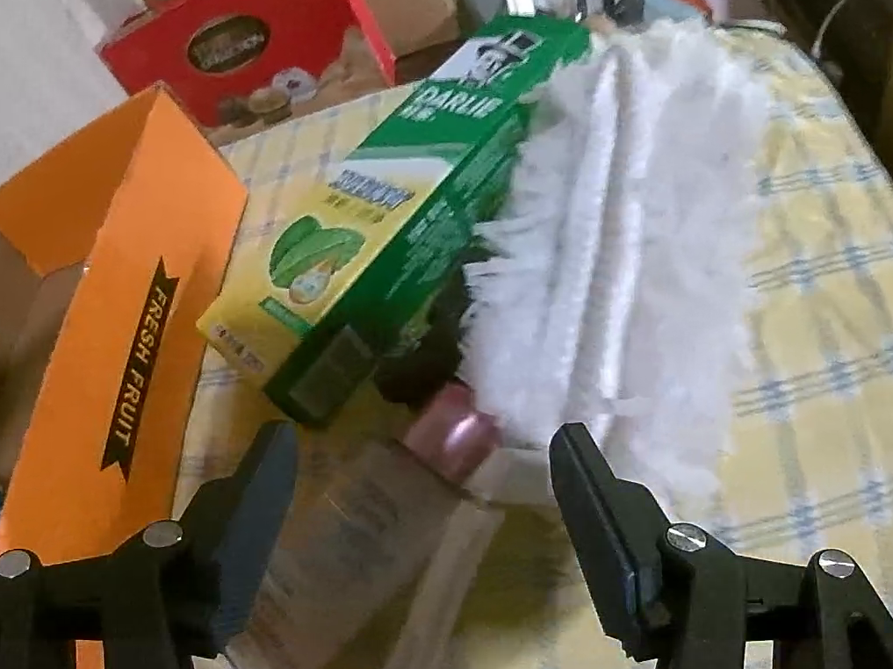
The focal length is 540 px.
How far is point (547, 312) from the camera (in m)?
0.168
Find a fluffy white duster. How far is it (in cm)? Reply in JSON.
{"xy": [612, 298], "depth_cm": 15.1}
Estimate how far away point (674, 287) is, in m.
0.144
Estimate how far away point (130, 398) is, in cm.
19.7
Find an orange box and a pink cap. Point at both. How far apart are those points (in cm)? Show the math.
Orange box: pixel (119, 349), depth ≈ 19.4 cm
Pink cap: pixel (451, 436), depth ≈ 16.6 cm
Offset across the image ≈ 13.4 cm
Depth offset = 19.4 - 16.6 = 2.8 cm
Distance = sqrt(offset across the image^2 + depth offset^2) = sqrt(13.4^2 + 2.8^2) = 13.7 cm
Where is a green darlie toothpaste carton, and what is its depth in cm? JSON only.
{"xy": [305, 313], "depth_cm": 19.5}
